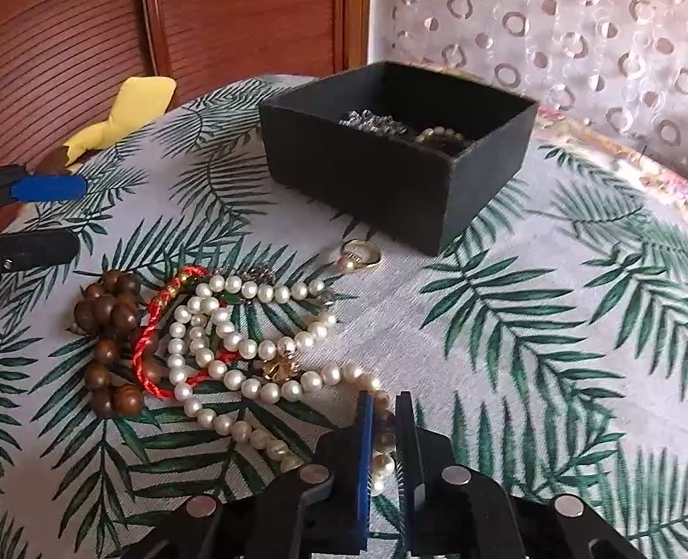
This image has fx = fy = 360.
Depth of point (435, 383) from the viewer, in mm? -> Roughly 134 mm
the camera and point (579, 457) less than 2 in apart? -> No
